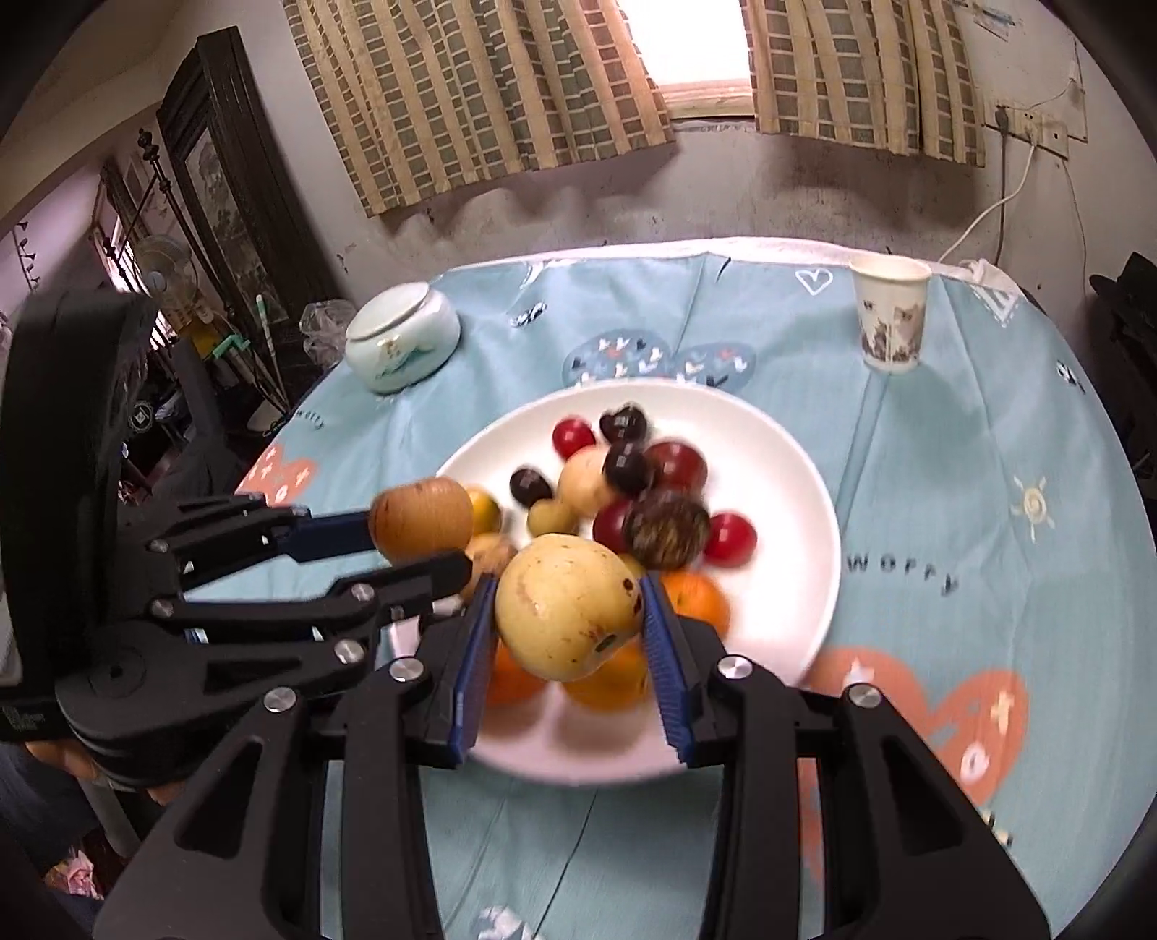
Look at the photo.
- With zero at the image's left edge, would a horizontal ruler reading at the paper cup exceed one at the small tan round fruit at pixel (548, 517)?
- yes
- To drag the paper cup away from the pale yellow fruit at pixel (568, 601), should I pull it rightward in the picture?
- yes
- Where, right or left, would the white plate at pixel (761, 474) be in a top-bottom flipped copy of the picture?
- right
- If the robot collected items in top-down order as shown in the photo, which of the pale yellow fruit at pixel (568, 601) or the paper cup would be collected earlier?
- the paper cup
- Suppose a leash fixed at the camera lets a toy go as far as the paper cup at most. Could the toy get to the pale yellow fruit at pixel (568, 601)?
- yes
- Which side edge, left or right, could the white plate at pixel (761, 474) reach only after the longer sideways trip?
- left
